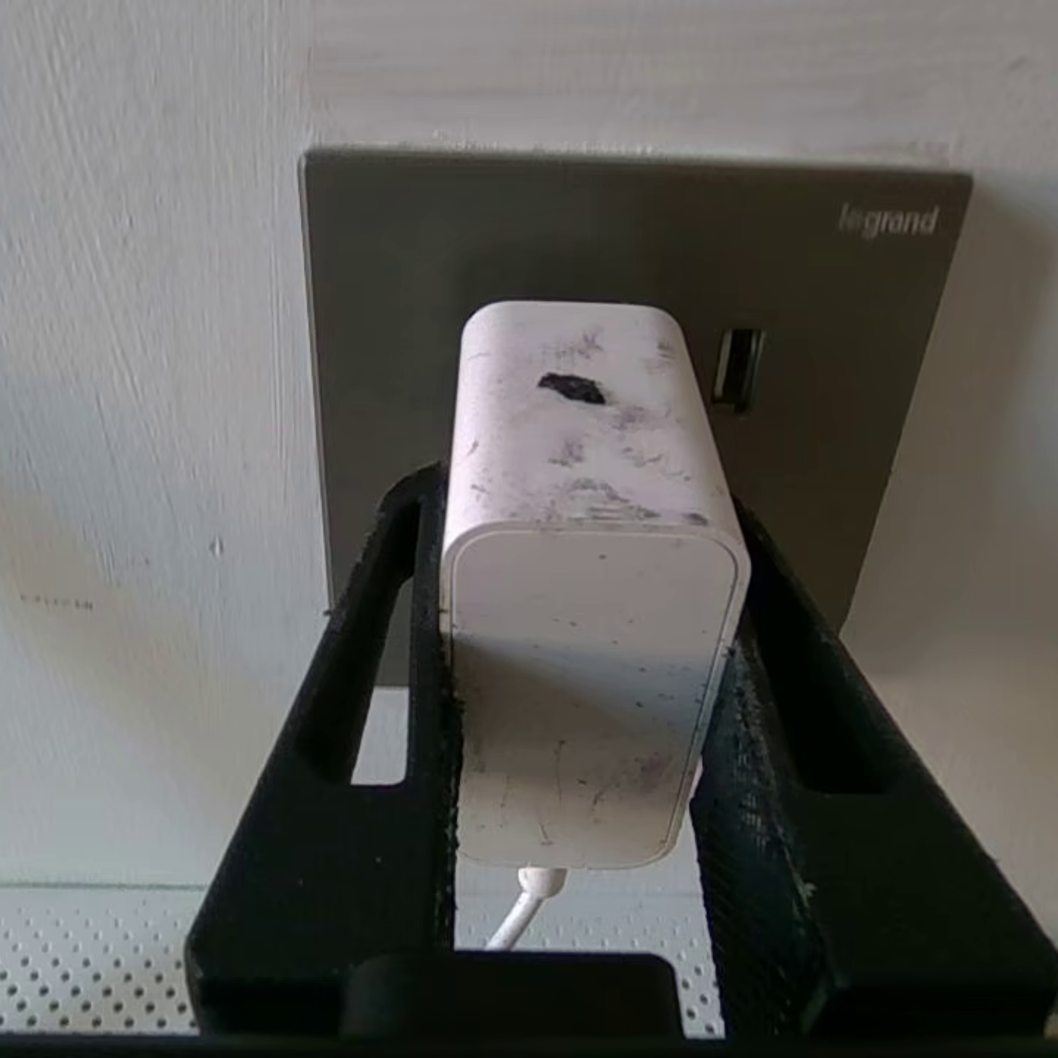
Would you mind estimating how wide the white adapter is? About 29 mm.
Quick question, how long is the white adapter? About 71 mm.
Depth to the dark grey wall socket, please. About 133 mm.
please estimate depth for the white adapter About 93 mm.
